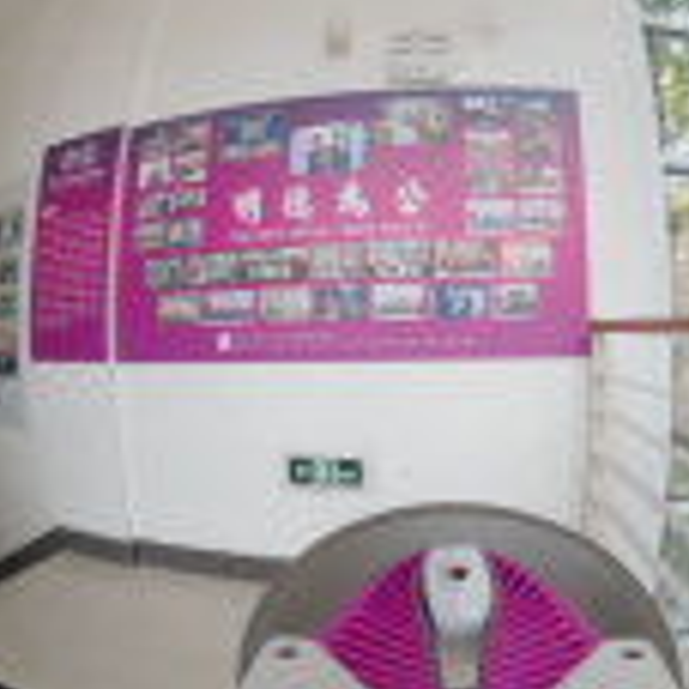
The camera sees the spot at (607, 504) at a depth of 180.8 cm.
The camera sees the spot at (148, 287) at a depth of 242.7 cm.
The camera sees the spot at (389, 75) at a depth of 215.3 cm.
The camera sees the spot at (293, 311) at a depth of 229.5 cm.
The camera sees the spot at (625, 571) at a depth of 87.3 cm.
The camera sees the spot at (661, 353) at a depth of 196.6 cm.
